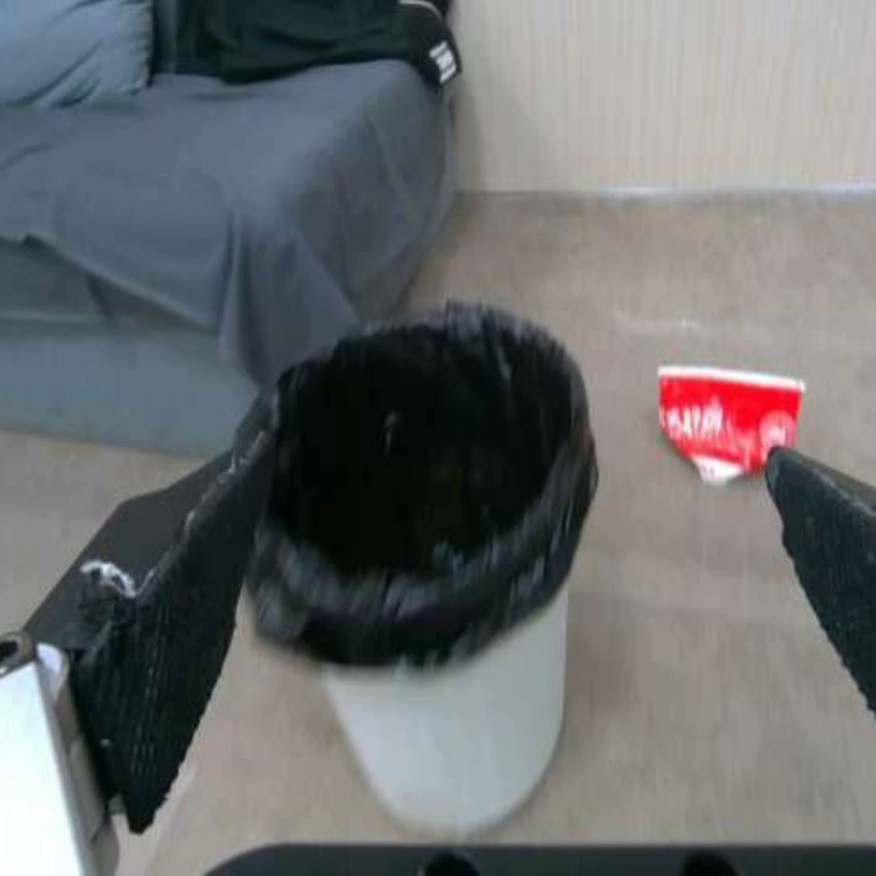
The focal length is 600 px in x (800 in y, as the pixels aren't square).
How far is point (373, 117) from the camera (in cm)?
85.2
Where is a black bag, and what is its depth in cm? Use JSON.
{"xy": [436, 475], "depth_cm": 54.6}
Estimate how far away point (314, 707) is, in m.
0.572
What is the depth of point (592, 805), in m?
0.478
